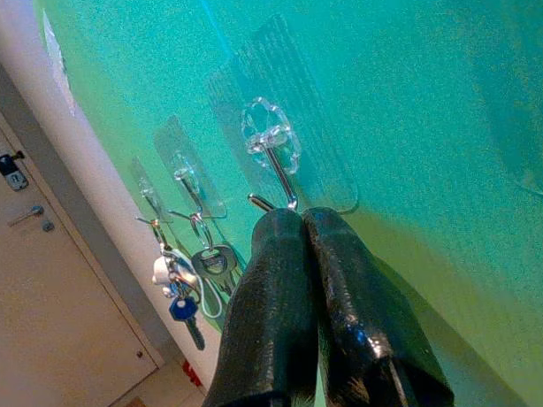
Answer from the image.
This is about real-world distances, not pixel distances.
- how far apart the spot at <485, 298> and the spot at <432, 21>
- Roughly 6.2 cm
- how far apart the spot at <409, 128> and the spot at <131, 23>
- Roughly 13.1 cm
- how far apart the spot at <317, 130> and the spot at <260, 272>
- Roughly 4.5 cm
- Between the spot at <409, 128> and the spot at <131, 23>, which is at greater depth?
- The spot at <131, 23>
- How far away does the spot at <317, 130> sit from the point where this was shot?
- Roughly 9.7 cm
